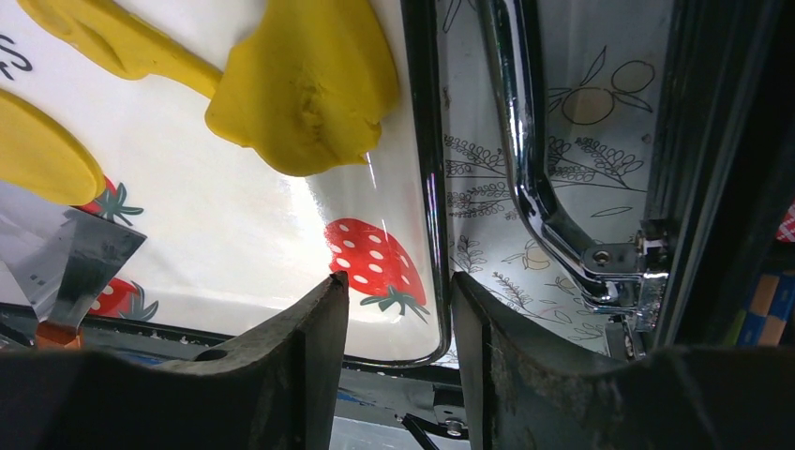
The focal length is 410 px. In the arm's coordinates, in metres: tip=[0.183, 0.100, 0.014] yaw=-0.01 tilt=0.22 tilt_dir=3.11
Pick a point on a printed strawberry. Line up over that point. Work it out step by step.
Printed strawberry: pixel (371, 255)
Going straight down, the gripper lands at: (404, 259)
Gap right in the picture: about -0.013 m
Gap up in the picture: about -0.002 m
Picture right, in the arm's axes = (cos(yaw), sin(yaw)) = (cos(-0.01), sin(-0.01)) = (1.000, -0.010)
Picture up, in the arm's axes = (-sin(yaw), cos(yaw)) = (0.010, 1.000)
Move = gap right * picture right + gap up * picture up = -0.013 * (1.000, -0.010) + (-0.002) * (0.010, 1.000) = (-0.013, -0.002) m
Goal = tip + move = (0.183, 0.100) + (-0.013, -0.002) = (0.170, 0.098) m
Length of the move = sqrt((-0.013)^2 + (-0.002)^2) = 0.013 m
Lined up before moving (within 0.02 m)? 0.013 < 0.02, so yes
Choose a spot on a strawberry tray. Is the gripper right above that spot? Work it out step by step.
Strawberry tray: pixel (252, 230)
Going straight down, the gripper lands at: (404, 259)
Gap right in the picture: about -0.063 m
Gap up in the picture: about 0.001 m
Picture right, in the arm's axes = (cos(yaw), sin(yaw)) = (cos(-0.01), sin(-0.01)) = (1.000, -0.010)
Picture up, in the arm's axes = (-sin(yaw), cos(yaw)) = (0.010, 1.000)
Move = gap right * picture right + gap up * picture up = -0.063 * (1.000, -0.010) + 0.001 * (0.010, 1.000) = (-0.063, 0.002) m
Goal = tip + move = (0.183, 0.100) + (-0.063, 0.002) = (0.120, 0.102) m
Length of the move = sqrt((-0.063)^2 + 0.002^2) = 0.063 m
Lined up (within 0.02 m)? 0.063 >= 0.02, so no
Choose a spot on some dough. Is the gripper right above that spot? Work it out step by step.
Dough: pixel (307, 93)
Going straight down, the gripper lands at: (404, 259)
Gap right in the picture: about -0.020 m
Gap up in the picture: about 0.074 m
Picture right, in the arm's axes = (cos(yaw), sin(yaw)) = (cos(-0.01), sin(-0.01)) = (1.000, -0.010)
Picture up, in the arm's axes = (-sin(yaw), cos(yaw)) = (0.010, 1.000)
Move = gap right * picture right + gap up * picture up = -0.020 * (1.000, -0.010) + 0.074 * (0.010, 1.000) = (-0.019, 0.074) m
Goal = tip + move = (0.183, 0.100) + (-0.019, 0.074) = (0.164, 0.174) m
Length of the move = sqrt((-0.019)^2 + 0.074^2) = 0.076 m
Lined up (within 0.02 m)? 0.076 >= 0.02, so no
